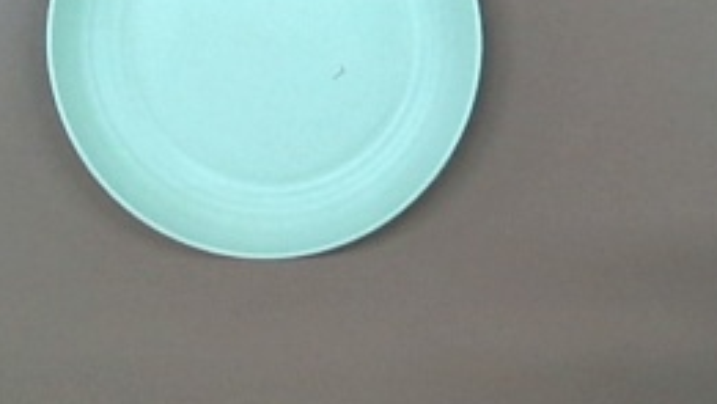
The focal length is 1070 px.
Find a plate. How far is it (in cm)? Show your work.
Pixel: (267, 31)
Edges: (48, 41), (482, 41)
Apparent span = 482 - 48 = 434 px
Real span: about 22.6 cm
Depth = focal length * real span / apparent span = 1070 * 22.6 / 434 = 55.7 cm
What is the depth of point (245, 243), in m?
0.56
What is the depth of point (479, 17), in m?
0.55
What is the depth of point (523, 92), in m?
0.57
